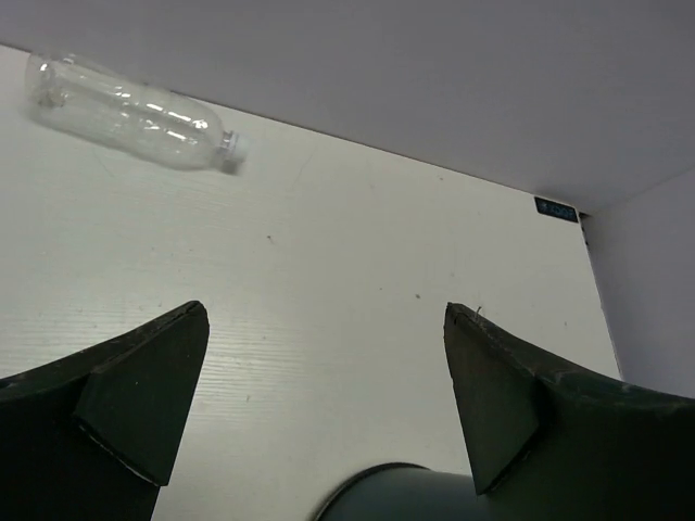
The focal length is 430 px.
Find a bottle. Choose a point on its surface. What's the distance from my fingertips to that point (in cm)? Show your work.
Where the fingertips would meet: at (323, 312), depth ≈ 14.9 cm
Bottle: at (76, 97), depth ≈ 44.5 cm
Ahead = object depth - fingertip depth = 44.5 - 14.9 = 29.6 cm
Right of the fingertips ≈ -27.2 cm
Down from the fingertips ≈ -19.3 cm
Straight-line distance = sqrt(ahead^2 + right^2 + down^2) = sqrt(29.6^2 + (-27.2)^2 + (-19.3)^2) = 44.6 cm
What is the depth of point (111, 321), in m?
0.392
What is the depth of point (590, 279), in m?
0.736
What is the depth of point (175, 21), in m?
0.418
